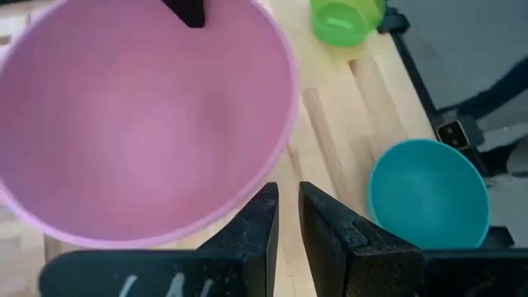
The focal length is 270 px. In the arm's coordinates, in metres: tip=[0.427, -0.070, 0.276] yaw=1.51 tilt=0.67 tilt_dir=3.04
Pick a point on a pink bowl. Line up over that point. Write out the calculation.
Pink bowl: pixel (149, 102)
Going straight down, the gripper lands at: (266, 227)
Error right in the image ~ -0.085 m
Error up in the image ~ 0.068 m
Image right, in the arm's axes = (cos(yaw), sin(yaw)) = (cos(1.51), sin(1.51)) = (0.061, 0.998)
Image up, in the arm's axes = (-sin(yaw), cos(yaw)) = (-0.998, 0.061)
Move = error right * image right + error up * image up = -0.085 * (0.061, 0.998) + 0.068 * (-0.998, 0.061) = (-0.073, -0.081) m
Target = tip + move = (0.427, -0.070) + (-0.073, -0.081) = (0.354, -0.151) m
Distance to move = sqrt((-0.073)**2 + (-0.081)**2) = 0.109 m
Lined up before the move (within 0.02 m)? 0.109 >= 0.02, so no
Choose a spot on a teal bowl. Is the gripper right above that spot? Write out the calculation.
Teal bowl: pixel (427, 190)
Going straight down, the gripper lands at: (266, 227)
Error right in the image ~ 0.227 m
Error up in the image ~ 0.051 m
Image right, in the arm's axes = (cos(yaw), sin(yaw)) = (cos(1.51), sin(1.51)) = (0.061, 0.998)
Image up, in the arm's axes = (-sin(yaw), cos(yaw)) = (-0.998, 0.061)
Move = error right * image right + error up * image up = 0.227 * (0.061, 0.998) + 0.051 * (-0.998, 0.061) = (-0.037, 0.230) m
Target = tip + move = (0.427, -0.070) + (-0.037, 0.230) = (0.390, 0.160) m
Distance to move = sqrt((-0.037)**2 + 0.230**2) = 0.233 m
Lined up (within 0.02 m)? 0.233 >= 0.02, so no
